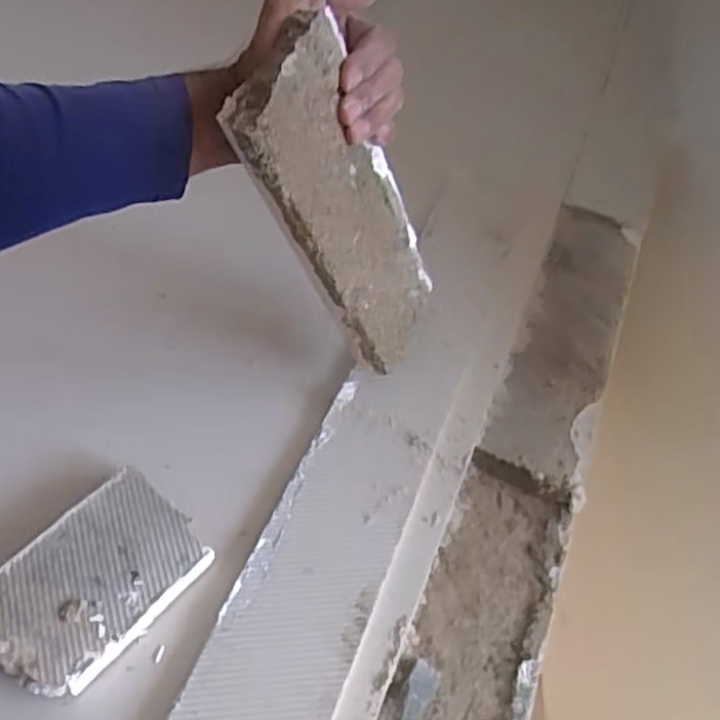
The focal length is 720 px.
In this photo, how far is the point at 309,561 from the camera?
52.9 cm

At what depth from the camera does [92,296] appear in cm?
69.2

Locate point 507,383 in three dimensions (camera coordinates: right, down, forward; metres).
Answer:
(0.134, 0.021, 0.685)

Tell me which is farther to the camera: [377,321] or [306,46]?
[377,321]

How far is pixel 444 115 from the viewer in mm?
1699

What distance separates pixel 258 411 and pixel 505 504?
0.226 metres

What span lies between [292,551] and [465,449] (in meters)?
0.179

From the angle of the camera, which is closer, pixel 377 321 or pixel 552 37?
pixel 377 321

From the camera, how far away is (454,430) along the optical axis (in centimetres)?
63.0

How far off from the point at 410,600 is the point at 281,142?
0.333 m

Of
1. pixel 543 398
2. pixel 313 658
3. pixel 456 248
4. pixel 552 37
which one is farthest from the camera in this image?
pixel 552 37

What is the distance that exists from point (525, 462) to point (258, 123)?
37.0 cm

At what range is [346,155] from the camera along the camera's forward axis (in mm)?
484

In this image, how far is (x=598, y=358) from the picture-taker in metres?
0.717

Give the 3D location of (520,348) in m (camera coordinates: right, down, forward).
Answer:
(0.153, -0.012, 0.717)

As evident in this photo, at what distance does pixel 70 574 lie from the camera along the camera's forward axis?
484 millimetres

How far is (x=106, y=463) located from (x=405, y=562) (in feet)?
0.830

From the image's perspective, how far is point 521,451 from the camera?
639 millimetres

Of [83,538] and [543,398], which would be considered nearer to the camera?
[83,538]

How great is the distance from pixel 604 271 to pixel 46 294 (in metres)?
0.574

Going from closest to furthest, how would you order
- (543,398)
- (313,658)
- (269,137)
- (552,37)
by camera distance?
(269,137) → (313,658) → (543,398) → (552,37)

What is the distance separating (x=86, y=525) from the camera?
1.665ft

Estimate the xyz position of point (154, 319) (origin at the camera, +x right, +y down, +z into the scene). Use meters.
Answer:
(-0.201, -0.040, 0.689)
